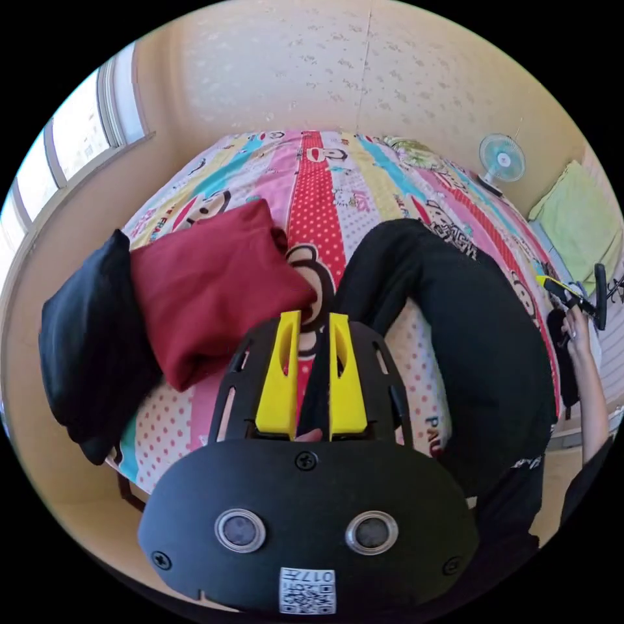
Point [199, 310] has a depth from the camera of 18.7 centimeters.
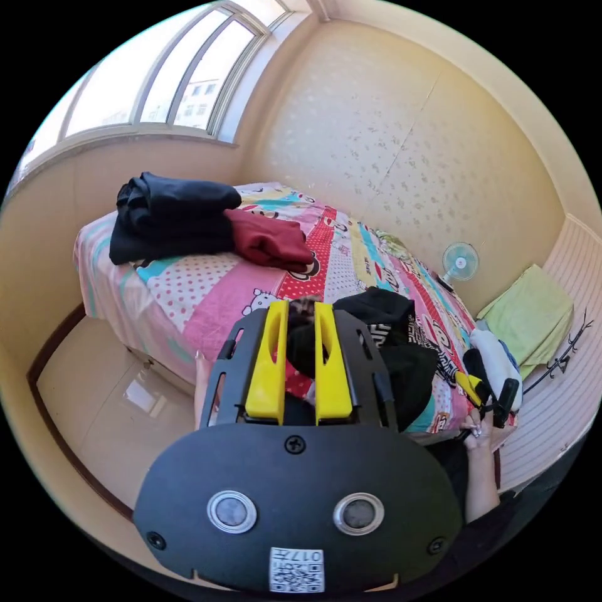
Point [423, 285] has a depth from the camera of 100.2 centimeters.
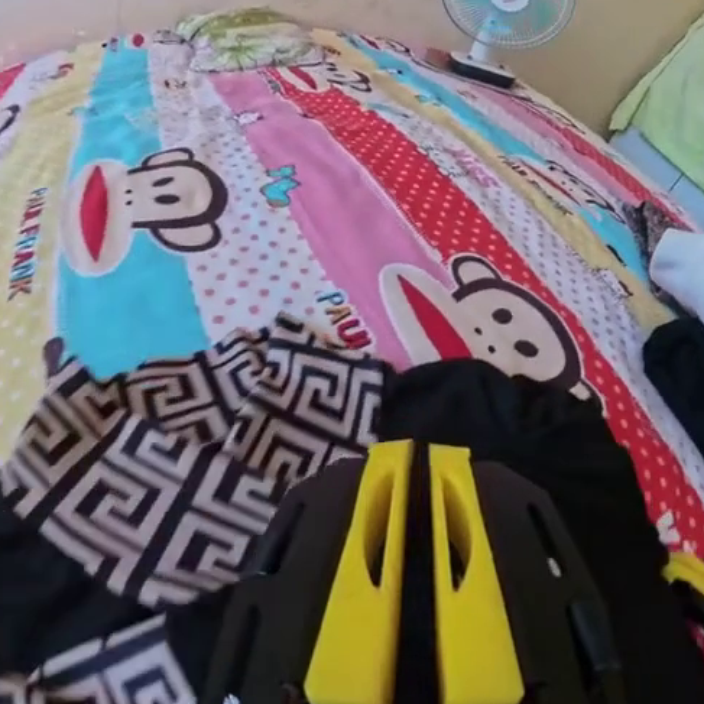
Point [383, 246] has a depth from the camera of 38.4 centimeters.
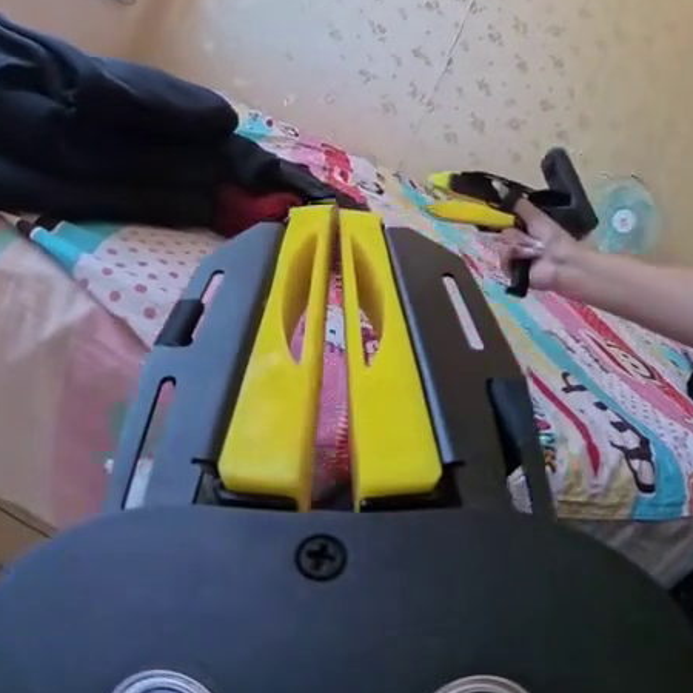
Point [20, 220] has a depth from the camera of 30.0 centimeters.
